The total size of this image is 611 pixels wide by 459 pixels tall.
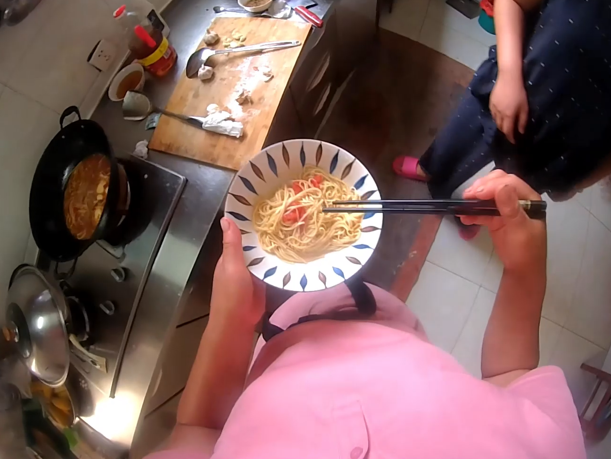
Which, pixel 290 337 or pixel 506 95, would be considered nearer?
pixel 290 337

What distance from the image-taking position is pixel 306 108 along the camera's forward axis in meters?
1.069

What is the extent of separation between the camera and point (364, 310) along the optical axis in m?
0.398

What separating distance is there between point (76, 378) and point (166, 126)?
33.40 inches

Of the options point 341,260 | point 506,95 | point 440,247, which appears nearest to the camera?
point 341,260

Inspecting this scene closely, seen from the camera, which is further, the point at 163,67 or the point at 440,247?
the point at 440,247

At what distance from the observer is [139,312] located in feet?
2.157

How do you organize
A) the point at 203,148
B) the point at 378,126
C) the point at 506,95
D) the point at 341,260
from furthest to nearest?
1. the point at 378,126
2. the point at 203,148
3. the point at 506,95
4. the point at 341,260

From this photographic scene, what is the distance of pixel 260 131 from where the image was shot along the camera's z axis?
65.9cm

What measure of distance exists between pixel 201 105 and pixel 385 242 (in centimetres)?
112.2

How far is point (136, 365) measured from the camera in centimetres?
64.2

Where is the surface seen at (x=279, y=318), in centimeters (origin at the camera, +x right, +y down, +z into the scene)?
(-4.1, 14.4, 45.0)

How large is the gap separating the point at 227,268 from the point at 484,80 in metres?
0.682

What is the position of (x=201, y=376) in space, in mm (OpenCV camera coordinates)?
(-127, 185, 313)

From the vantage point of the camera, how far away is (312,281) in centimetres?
31.9

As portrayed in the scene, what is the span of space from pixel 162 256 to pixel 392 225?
44.50 inches

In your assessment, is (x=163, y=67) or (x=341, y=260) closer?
(x=341, y=260)

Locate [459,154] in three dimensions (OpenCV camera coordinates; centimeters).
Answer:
(50.3, -23.8, 82.3)

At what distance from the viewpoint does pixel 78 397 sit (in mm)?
622

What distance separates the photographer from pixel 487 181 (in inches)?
9.02

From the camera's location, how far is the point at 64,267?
492 millimetres

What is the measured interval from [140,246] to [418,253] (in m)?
1.230

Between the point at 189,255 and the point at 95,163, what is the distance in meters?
0.377
